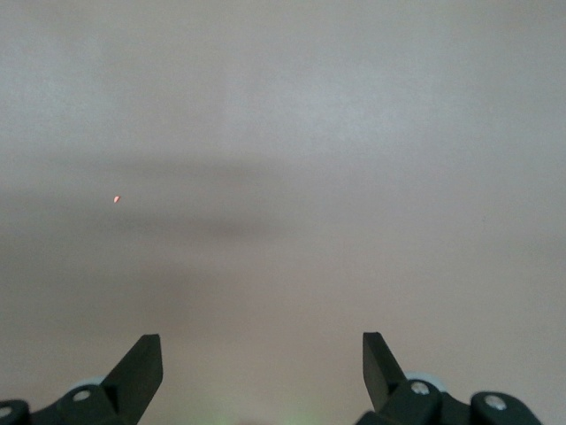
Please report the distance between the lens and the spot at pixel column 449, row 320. It's roughly 25.7 inches from the lens.
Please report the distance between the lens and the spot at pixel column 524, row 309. It's roughly 25.4 inches from the lens.
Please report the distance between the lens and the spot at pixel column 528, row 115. It's roughly 22.3 inches from the lens.
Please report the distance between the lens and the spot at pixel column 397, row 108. It's roughly 22.3 inches from the lens.
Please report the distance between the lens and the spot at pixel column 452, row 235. It's roughly 24.2 inches from the lens.
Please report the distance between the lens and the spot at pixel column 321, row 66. It's roughly 21.7 inches from the lens.
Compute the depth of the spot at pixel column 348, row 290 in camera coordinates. I'd say 25.1 inches.
